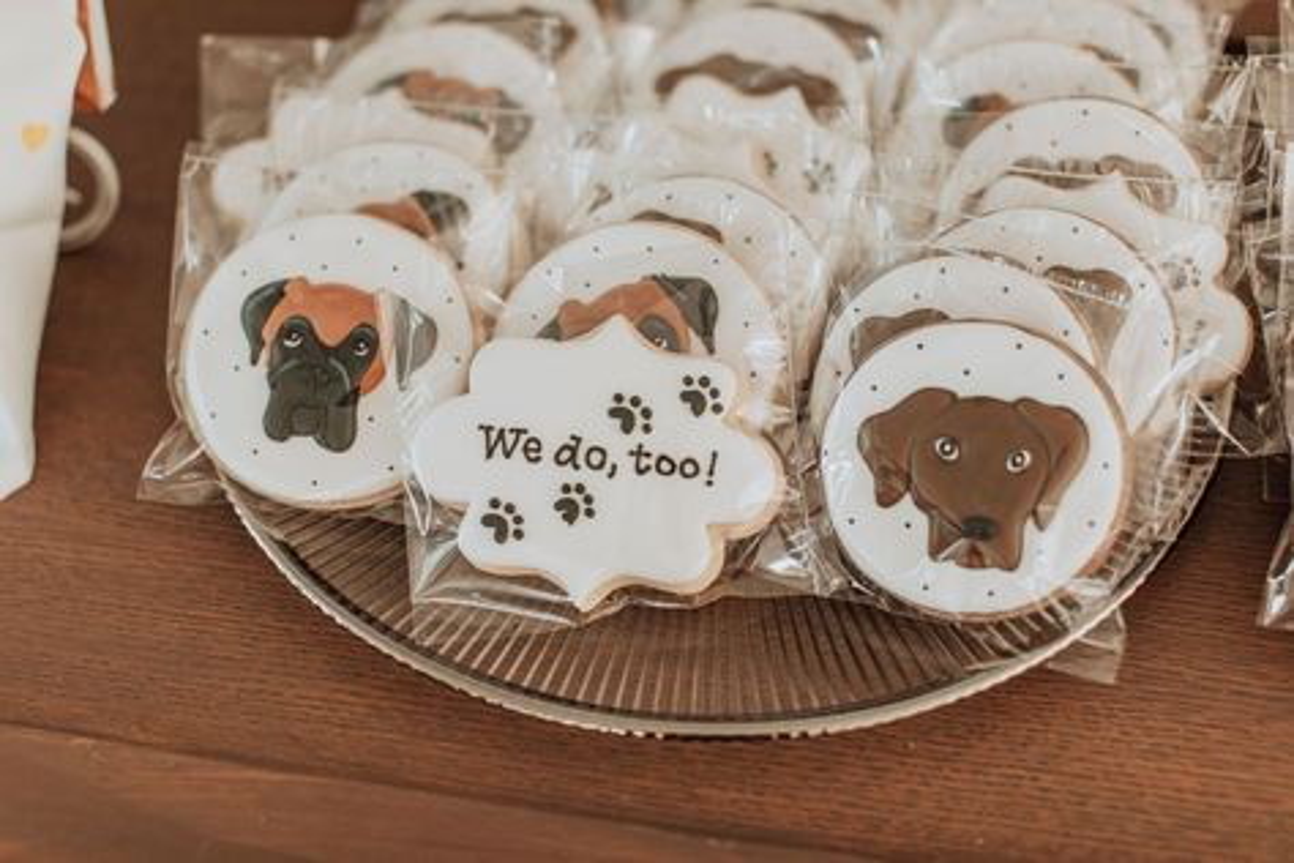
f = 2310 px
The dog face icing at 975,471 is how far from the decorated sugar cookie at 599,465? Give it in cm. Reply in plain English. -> My estimate is 9.5 cm.
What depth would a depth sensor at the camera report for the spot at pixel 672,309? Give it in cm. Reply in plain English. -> About 60.4 cm.
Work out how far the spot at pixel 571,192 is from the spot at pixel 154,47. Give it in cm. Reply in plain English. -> It's about 19.6 cm.
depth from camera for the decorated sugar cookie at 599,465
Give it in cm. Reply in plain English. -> About 58.7 cm from the camera.
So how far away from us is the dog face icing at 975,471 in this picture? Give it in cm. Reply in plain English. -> It's roughly 57.0 cm from the lens.
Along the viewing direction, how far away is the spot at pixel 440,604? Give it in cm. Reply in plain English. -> 59.3 cm.
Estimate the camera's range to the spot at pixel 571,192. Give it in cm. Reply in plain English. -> Somewhere near 67.3 cm.
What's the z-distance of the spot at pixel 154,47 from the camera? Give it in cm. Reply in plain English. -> Its depth is about 78.9 cm.
